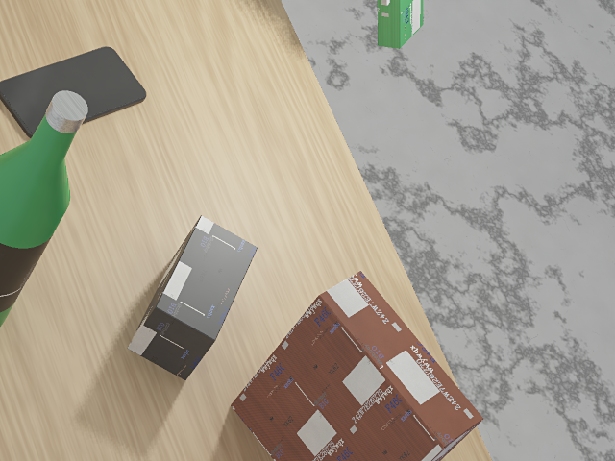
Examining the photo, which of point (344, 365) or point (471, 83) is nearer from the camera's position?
point (344, 365)

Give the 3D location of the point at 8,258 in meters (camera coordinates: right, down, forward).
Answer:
(-0.256, 0.024, 1.469)

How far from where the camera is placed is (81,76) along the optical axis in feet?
5.88

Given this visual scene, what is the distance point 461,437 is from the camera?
4.925 ft

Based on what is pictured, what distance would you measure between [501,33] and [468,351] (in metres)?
0.77

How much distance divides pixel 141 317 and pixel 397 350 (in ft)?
0.94

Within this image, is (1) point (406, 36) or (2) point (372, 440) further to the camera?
(1) point (406, 36)

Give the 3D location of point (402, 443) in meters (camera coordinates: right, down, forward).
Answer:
(0.083, 0.186, 1.496)

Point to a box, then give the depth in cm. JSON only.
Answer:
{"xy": [193, 299], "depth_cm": 160.1}

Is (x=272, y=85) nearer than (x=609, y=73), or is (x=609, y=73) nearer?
(x=272, y=85)

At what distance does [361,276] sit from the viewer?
1.53m

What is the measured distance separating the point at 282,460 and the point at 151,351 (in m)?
0.16

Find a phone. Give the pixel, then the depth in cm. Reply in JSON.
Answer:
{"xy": [79, 76], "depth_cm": 179.1}

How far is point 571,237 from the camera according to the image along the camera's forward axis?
303.1cm

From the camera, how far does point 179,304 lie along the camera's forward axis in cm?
159.0

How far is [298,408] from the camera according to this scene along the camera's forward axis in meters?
1.58

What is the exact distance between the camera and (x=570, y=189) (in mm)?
3102

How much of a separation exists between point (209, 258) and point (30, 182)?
270mm

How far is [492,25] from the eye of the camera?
327.3 cm
